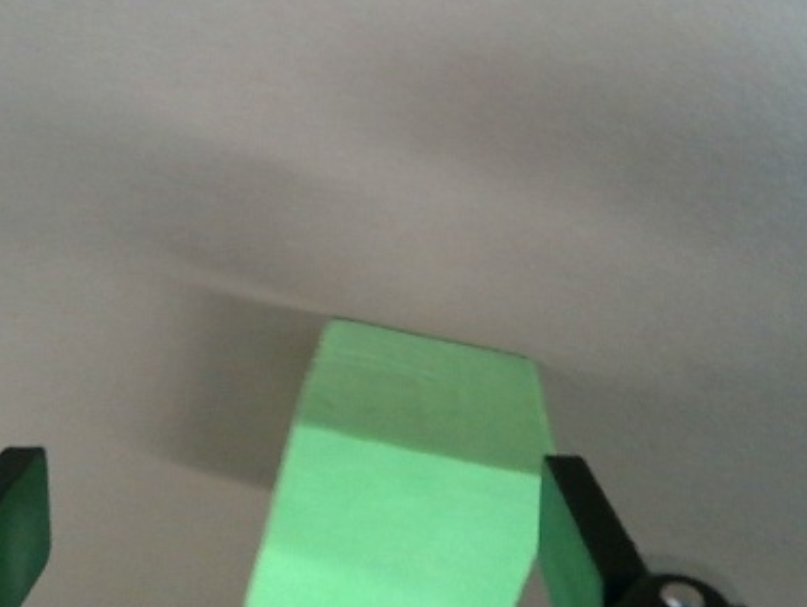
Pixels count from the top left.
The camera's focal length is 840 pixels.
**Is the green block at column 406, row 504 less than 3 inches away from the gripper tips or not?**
Yes

